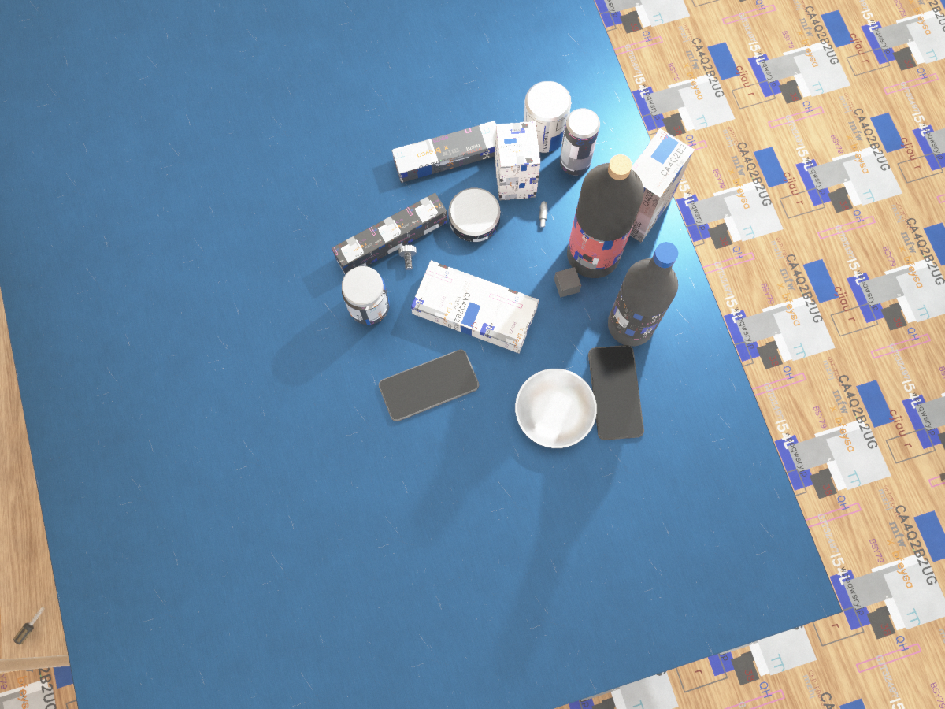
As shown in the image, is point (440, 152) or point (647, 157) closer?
point (647, 157)

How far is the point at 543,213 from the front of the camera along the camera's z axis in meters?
1.566

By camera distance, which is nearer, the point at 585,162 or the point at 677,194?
the point at 585,162

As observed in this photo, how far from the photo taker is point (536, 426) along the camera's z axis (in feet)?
4.838

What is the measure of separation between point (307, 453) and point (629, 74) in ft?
4.588

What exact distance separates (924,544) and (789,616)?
822mm

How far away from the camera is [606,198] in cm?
130.2

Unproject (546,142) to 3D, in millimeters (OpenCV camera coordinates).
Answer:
(122, -352, 1573)

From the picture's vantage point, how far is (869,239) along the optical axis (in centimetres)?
224.1

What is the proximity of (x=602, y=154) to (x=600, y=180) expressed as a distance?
33.1 centimetres

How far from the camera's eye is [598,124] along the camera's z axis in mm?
1477

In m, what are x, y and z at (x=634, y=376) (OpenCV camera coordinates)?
(0.255, 0.034, 1.493)

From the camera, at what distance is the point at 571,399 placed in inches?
58.58

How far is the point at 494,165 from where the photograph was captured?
160.6 cm

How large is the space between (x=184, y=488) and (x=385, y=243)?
492 mm

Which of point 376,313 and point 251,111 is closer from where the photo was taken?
point 376,313

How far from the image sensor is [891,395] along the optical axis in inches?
84.13
